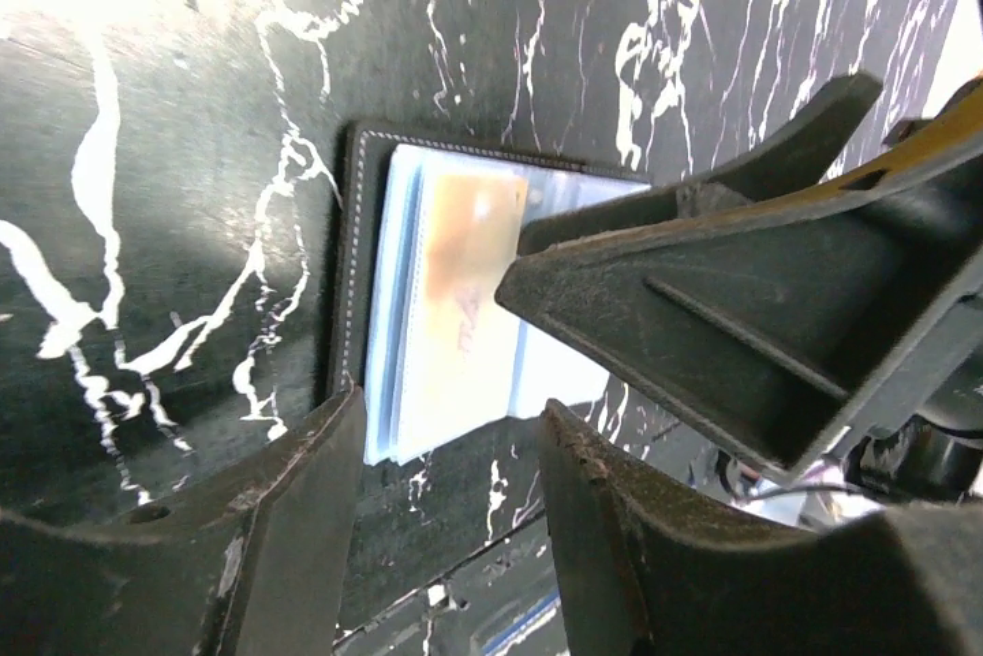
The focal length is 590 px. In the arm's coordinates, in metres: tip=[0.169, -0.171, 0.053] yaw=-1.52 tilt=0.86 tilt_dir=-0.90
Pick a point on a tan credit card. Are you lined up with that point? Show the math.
Tan credit card: at (460, 328)
Where the gripper would land, going straight down: (362, 357)
Offset right in the picture ≈ 0.036 m
Offset up in the picture ≈ -0.001 m
Picture right, in the arm's axes = (cos(yaw), sin(yaw)) = (cos(-1.52), sin(-1.52)) = (0.051, -0.999)
Picture up, in the arm's axes = (-sin(yaw), cos(yaw)) = (0.999, 0.051)
Move = offset right * picture right + offset up * picture up = 0.036 * (0.051, -0.999) + (-0.001) * (0.999, 0.051) = (0.001, -0.036) m
New position = tip + move = (0.169, -0.171) + (0.001, -0.036) = (0.170, -0.207) m
Distance to move = sqrt(0.001^2 + (-0.036)^2) = 0.036 m
Lined up (within 0.02 m)? 0.036 >= 0.02, so no
